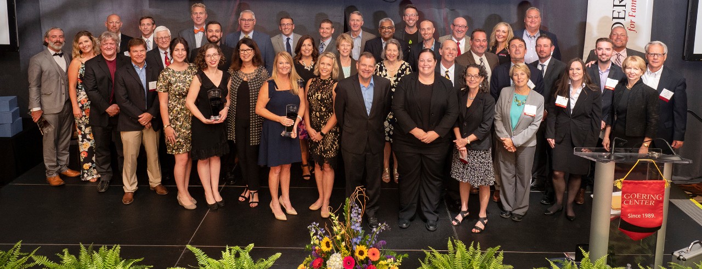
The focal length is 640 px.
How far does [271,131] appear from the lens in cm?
533

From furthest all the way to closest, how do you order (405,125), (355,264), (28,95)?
1. (28,95)
2. (405,125)
3. (355,264)

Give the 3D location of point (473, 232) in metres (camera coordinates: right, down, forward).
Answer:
(1.01, 0.81, 5.27)

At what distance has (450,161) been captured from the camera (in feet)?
19.1

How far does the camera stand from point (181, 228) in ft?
17.4

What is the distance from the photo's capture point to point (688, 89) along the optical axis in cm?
730

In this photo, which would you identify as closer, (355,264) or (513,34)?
(355,264)

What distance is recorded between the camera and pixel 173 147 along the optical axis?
554 cm

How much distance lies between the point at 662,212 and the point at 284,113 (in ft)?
9.57

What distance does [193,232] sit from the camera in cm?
521

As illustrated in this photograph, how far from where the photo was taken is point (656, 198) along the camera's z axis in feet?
12.8

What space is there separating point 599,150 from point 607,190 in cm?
30

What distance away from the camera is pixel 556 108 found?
18.1 feet

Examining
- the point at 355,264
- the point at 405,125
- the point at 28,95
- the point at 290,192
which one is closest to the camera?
the point at 355,264

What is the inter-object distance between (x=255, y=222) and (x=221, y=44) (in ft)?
8.23

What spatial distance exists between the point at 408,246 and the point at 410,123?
97 cm

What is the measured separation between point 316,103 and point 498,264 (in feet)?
7.49

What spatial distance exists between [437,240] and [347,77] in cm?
157

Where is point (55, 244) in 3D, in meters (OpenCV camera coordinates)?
(-2.31, 0.86, 4.97)

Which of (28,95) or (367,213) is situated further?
(28,95)

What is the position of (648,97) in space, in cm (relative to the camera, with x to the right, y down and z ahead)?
(262, -33, 562)

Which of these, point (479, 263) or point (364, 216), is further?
point (364, 216)

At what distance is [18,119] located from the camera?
6.86m
